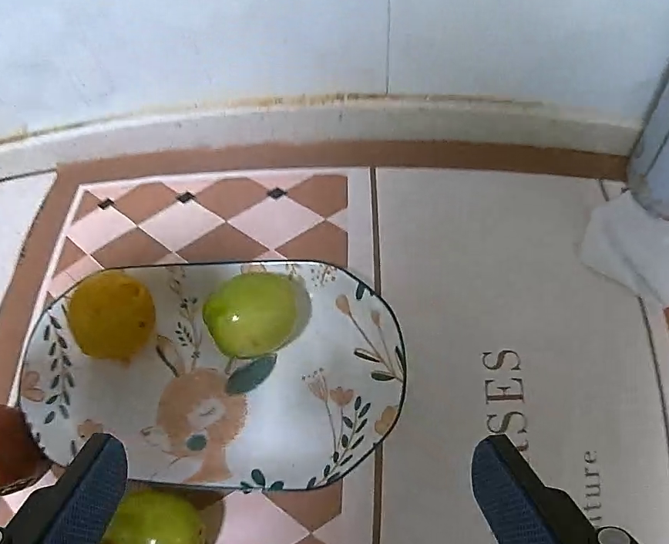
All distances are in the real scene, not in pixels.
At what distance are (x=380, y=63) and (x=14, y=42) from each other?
0.324 metres

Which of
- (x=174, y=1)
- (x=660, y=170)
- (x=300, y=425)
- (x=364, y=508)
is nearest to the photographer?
(x=364, y=508)

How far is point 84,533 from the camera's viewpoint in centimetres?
7.7

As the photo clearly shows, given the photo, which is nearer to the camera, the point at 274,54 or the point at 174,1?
the point at 174,1

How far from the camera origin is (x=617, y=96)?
373 mm

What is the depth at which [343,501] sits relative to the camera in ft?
0.876

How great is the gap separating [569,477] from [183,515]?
0.244m

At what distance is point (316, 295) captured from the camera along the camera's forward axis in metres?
0.327

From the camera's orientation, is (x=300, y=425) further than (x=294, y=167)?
No

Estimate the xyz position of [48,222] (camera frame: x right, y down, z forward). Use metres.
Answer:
(-0.274, -0.053, 0.400)

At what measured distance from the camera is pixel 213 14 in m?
0.326

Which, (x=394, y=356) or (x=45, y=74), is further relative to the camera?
(x=45, y=74)

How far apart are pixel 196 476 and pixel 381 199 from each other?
0.843 ft

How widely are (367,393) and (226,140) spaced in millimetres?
270

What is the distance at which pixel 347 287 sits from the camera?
1.050 ft

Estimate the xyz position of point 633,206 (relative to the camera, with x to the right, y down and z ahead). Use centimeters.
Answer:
(28.2, -6.6, 38.1)

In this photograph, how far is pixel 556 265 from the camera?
0.353 m

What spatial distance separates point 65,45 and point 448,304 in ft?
1.255

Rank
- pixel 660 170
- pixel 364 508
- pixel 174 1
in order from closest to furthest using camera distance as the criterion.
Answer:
pixel 364 508 → pixel 174 1 → pixel 660 170

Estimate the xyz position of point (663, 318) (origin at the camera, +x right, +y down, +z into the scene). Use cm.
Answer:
(27.3, 3.2, 32.4)

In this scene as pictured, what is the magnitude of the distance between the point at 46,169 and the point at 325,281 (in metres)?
0.347

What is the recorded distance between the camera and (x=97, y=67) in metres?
0.358

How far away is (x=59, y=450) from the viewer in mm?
262
